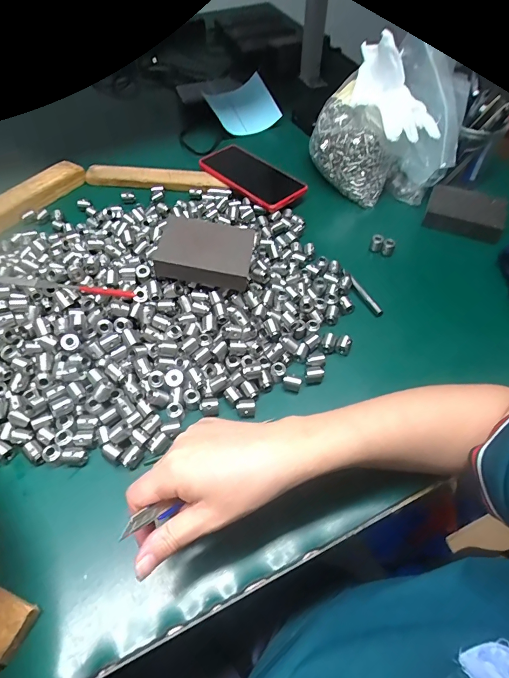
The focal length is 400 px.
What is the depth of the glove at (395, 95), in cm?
54.1
